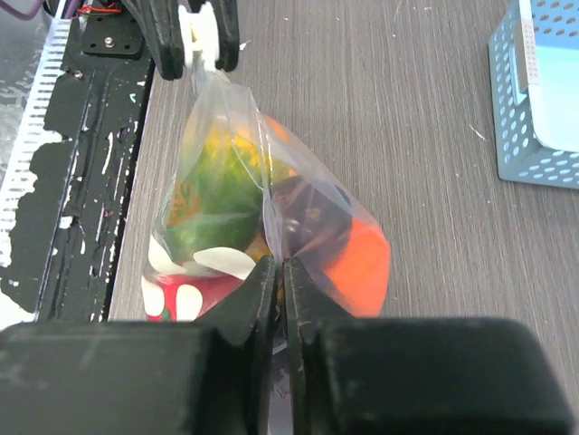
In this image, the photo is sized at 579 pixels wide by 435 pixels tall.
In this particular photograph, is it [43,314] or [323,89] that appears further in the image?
[323,89]

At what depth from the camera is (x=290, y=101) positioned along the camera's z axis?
15.93 inches

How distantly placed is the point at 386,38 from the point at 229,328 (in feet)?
1.512

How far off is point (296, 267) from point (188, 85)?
1.148 feet

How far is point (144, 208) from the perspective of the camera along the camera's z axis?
1.178 feet

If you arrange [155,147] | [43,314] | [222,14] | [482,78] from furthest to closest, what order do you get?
[482,78], [155,147], [43,314], [222,14]

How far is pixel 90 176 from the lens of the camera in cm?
36.8

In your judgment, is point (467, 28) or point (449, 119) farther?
point (467, 28)

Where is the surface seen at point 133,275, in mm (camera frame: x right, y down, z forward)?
(-144, 52, 338)

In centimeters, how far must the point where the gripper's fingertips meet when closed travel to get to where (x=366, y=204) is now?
23.7

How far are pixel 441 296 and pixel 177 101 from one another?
0.346 metres

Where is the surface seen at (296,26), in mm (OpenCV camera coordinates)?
(15, -242, 440)

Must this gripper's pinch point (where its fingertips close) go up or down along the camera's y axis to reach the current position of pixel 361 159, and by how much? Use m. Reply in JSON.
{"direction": "up", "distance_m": 0.085}

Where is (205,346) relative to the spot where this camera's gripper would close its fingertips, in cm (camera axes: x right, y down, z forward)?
(-0.7, -0.4, -11.0)

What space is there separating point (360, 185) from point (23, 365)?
0.361m

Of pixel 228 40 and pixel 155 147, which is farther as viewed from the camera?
pixel 155 147

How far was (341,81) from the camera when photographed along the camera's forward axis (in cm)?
41.5

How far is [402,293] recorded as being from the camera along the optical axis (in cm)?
33.9

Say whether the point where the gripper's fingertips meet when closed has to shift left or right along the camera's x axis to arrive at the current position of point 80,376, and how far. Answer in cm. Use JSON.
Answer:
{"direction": "left", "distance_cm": 1.6}

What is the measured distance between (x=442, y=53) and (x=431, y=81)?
0.156 feet

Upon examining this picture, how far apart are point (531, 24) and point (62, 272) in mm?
510

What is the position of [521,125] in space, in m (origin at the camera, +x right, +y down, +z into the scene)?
(0.229, -0.093, 0.340)

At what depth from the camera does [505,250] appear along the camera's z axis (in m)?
0.355

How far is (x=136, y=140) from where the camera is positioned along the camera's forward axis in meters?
0.384

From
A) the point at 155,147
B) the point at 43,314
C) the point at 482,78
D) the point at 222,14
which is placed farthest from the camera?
the point at 482,78

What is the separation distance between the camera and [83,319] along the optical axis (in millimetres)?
324

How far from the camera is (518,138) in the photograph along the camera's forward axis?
13.54 inches
